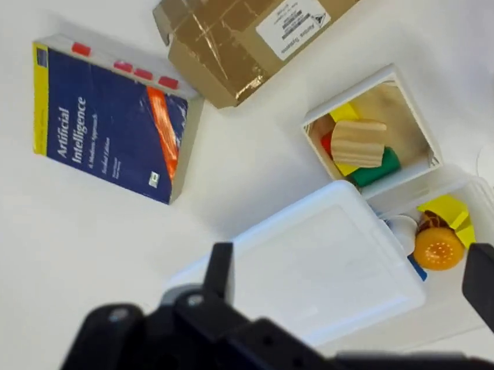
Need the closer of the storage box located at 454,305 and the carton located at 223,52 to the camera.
the carton

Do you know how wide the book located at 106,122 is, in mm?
roughly 246 millimetres

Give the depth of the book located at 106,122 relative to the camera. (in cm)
roughly 63.0 centimetres

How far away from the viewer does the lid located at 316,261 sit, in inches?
roughly 21.8 inches

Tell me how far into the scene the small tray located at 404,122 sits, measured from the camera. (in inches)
roughly 22.1 inches

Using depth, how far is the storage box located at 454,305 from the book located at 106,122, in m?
roughly 0.598 metres

